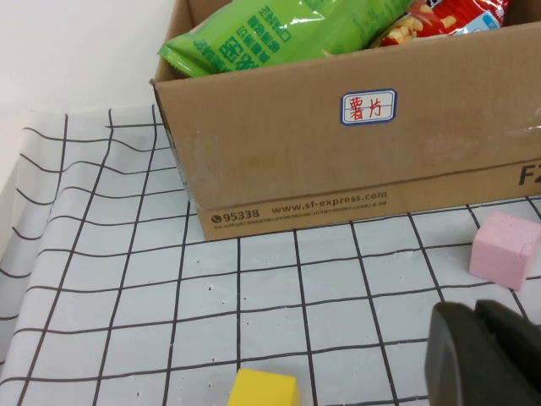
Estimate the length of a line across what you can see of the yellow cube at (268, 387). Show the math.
Physical size ≈ 3.8 cm
Edge pixels: (232, 387), (298, 387)
Size in pixels = 298 - 232 = 66 px
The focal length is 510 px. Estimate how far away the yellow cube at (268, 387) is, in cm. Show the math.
Depth = focal length × physical size / size in pixels = 510 × 3.8 / 66 = 29.4 cm
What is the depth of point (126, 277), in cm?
42.8
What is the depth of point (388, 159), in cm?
38.7
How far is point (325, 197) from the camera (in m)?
0.412
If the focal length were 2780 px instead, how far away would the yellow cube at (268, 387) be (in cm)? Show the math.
Depth = focal length × physical size / size in pixels = 2780 × 3.8 / 66 = 160.1 cm
